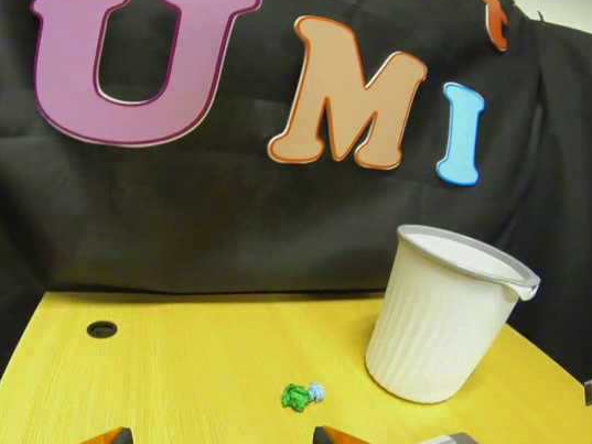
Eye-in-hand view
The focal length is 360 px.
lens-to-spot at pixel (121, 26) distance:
38.4 cm
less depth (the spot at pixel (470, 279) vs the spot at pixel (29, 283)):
The spot at pixel (470, 279)
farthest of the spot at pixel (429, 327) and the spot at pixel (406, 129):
The spot at pixel (406, 129)
